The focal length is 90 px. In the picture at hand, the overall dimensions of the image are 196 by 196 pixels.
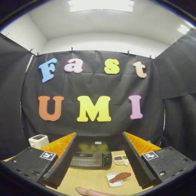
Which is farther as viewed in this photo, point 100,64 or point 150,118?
point 100,64

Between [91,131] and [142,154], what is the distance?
0.818m

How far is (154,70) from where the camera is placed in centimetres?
96.8

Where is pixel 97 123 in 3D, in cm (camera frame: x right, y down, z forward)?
(-0.8, 28.6, 83.9)

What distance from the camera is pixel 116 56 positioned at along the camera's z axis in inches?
41.66

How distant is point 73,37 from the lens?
52.59 inches

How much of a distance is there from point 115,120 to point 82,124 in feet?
1.116

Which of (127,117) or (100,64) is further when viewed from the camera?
(100,64)

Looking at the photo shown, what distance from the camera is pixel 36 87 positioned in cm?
86.0

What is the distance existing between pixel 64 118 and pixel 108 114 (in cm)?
45.8

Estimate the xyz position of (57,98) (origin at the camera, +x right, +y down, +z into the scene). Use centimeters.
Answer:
(-43.8, 0.0, 87.1)

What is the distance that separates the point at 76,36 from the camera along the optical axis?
4.418 ft

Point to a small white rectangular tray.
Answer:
(112,183)

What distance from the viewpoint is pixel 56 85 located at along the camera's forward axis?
2.967ft

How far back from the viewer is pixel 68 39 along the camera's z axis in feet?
4.309

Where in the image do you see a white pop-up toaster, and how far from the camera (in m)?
(38, 141), 0.518 m

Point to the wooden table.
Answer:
(90,179)

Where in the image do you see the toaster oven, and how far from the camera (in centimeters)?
(91, 156), 38.5 centimeters

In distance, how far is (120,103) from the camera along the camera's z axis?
900mm

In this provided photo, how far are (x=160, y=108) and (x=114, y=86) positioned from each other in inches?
25.61
